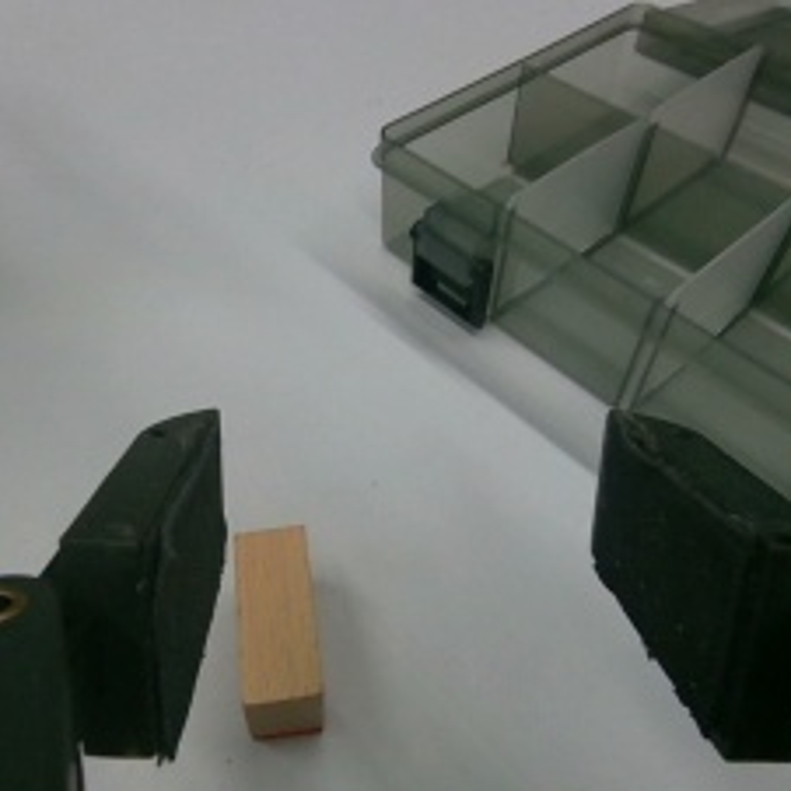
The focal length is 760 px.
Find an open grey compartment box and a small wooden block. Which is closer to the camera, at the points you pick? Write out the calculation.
Open grey compartment box: at (757, 246), depth ~ 19.3 cm
Small wooden block: at (278, 631), depth ~ 14.2 cm
Compare the depths: 14.2 < 19.3
Closer: small wooden block
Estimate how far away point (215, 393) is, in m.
0.211
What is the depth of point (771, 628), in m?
0.070
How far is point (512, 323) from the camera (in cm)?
21.6
